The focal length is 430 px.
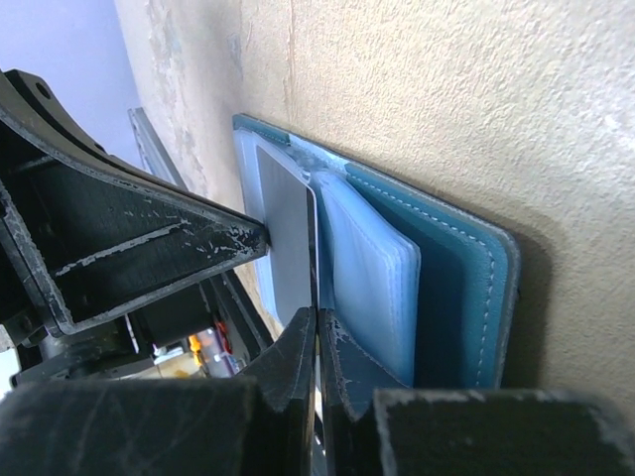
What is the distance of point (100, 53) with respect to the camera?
0.485 meters

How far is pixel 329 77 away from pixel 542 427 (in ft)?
0.355

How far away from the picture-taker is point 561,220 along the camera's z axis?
71 millimetres

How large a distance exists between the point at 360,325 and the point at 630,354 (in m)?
0.066

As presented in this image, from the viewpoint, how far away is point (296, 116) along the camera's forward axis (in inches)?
5.82

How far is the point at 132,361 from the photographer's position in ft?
1.097

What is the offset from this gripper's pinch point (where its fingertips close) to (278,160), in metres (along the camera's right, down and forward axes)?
(-0.014, -0.055, 0.000)

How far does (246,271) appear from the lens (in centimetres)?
29.9

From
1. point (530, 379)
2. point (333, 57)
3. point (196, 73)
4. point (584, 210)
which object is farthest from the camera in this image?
point (196, 73)

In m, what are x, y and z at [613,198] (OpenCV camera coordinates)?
(0.043, -0.006, 0.062)

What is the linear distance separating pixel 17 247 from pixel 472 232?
152 mm

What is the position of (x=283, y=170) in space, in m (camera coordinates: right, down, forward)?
(-0.012, -0.023, 0.145)

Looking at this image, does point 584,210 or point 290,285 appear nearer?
point 584,210

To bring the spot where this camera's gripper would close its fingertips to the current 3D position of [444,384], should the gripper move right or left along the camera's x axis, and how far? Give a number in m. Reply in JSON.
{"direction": "right", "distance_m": 0.031}

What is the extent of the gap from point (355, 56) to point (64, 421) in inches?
3.91

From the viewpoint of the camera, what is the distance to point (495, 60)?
7.2cm

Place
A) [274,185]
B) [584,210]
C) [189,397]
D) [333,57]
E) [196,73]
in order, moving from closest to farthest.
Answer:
[189,397] → [584,210] → [333,57] → [274,185] → [196,73]

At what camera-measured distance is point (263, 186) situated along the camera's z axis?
174mm

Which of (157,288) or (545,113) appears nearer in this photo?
(545,113)

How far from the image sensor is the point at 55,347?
1.020 feet

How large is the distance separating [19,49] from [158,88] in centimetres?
20.2

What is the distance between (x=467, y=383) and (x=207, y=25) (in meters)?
0.189

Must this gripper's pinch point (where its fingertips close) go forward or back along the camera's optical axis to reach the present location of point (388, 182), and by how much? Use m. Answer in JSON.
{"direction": "back", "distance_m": 0.043}

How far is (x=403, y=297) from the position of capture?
96 millimetres

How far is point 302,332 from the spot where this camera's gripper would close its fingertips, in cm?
3.8

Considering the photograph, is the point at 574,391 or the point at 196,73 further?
the point at 196,73

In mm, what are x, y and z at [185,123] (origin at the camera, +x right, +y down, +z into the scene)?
(-97, -83, 316)
